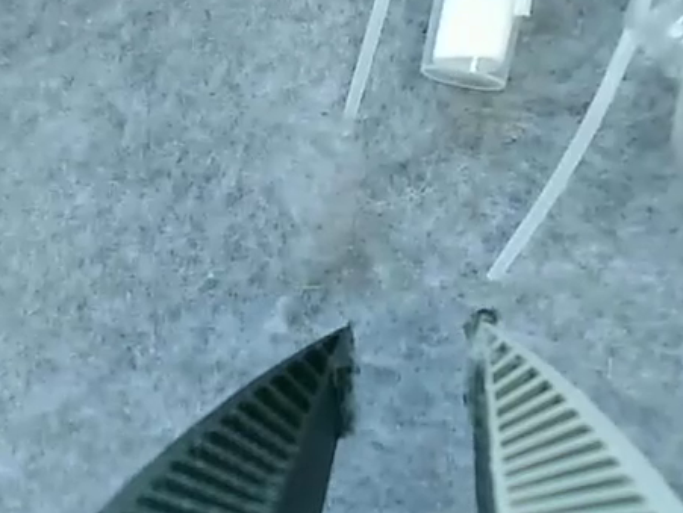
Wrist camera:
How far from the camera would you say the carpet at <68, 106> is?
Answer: 190 mm
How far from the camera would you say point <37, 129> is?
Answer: 194 mm
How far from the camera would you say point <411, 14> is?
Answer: 149 mm
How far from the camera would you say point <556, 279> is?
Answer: 133 mm
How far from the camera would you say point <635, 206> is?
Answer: 128 mm
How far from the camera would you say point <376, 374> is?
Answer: 148 mm
